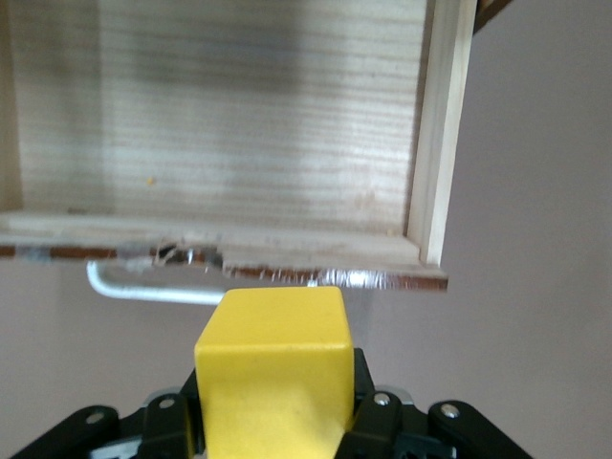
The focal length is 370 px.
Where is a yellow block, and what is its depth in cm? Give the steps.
Location: (274, 368)
Opposite edges: (196, 372), (353, 372)
Size in pixels = 353 - 196 = 157 px
Physical size ≈ 5.0 cm
Distance from the camera = focal length · physical size / size in pixels = 370 · 5.0 / 157 = 11.8 cm
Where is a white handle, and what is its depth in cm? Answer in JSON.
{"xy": [208, 296], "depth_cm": 27.3}
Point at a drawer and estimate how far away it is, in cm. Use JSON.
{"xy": [274, 138], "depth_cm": 27.6}
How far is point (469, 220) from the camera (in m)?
0.405
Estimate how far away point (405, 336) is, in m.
0.419
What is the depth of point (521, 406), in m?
0.430
